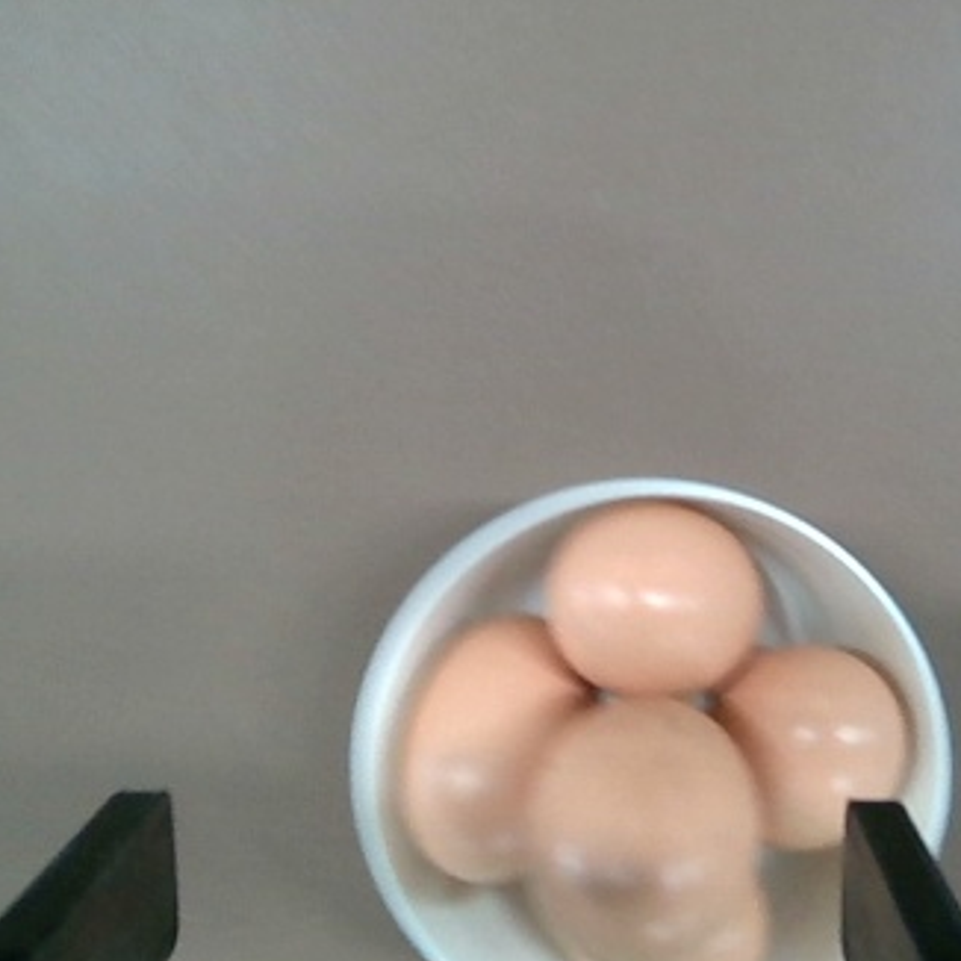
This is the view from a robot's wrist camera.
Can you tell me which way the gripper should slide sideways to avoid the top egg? Left.
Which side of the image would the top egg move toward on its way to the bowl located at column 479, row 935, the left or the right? Left.
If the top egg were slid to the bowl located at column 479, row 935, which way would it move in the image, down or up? Down.
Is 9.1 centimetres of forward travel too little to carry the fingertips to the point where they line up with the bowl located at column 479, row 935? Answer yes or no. No.
